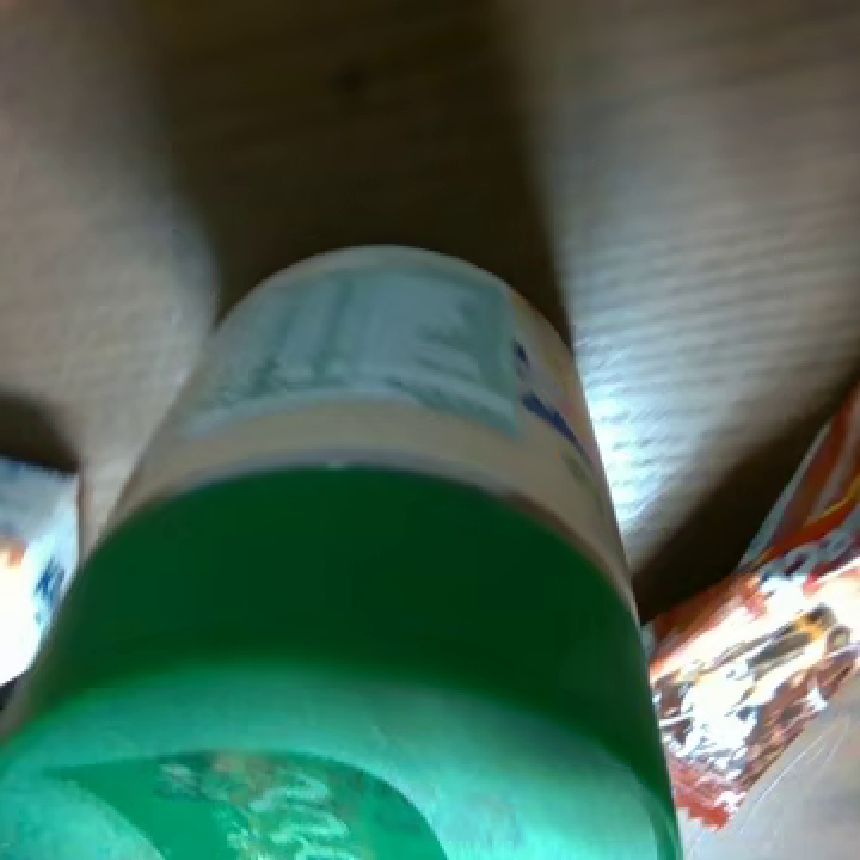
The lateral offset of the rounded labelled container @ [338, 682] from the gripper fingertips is 0.4in left.
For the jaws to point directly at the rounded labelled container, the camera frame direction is up.
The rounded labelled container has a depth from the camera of 2.3in.
